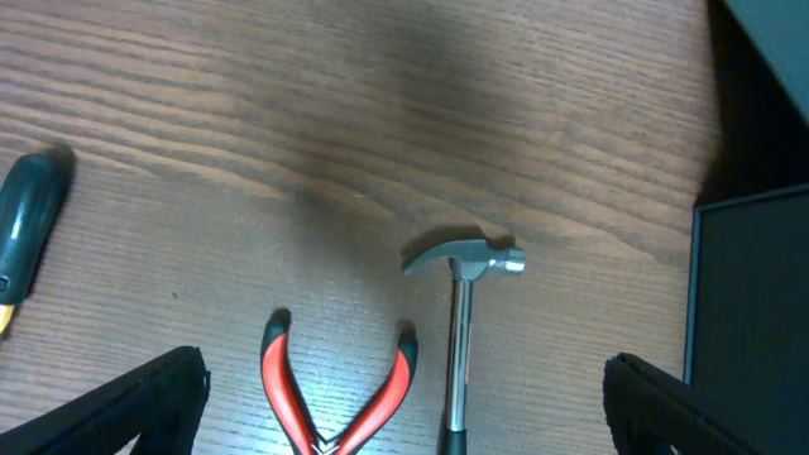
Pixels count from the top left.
Along the tool axis, the pliers sits beyond the tool tip by 8 cm.
Along the tool axis, the hammer sits beyond the tool tip by 13 cm.
The lateral move that lines the hand up with the pliers is 6 cm left.
In the gripper's camera frame, the direction toward the pliers is down.
